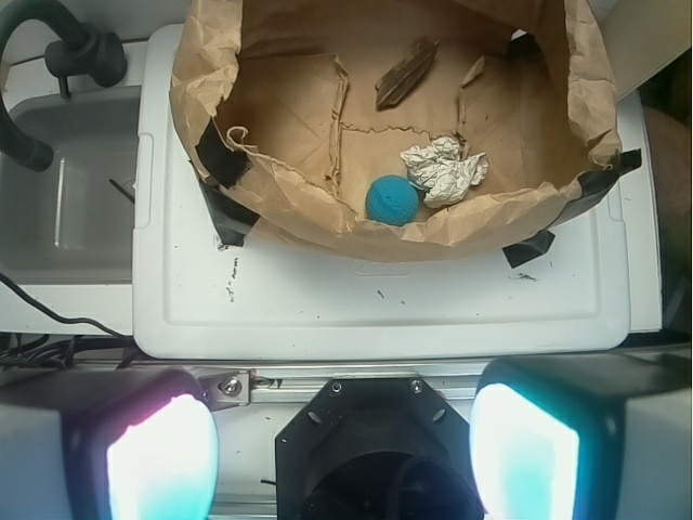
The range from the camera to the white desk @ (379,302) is 291mm.
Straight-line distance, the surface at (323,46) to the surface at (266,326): 242mm.
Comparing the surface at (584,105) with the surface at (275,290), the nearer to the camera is the surface at (584,105).
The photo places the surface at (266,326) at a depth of 291mm.
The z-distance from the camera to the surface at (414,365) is 287mm.
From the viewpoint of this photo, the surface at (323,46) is 298mm away.
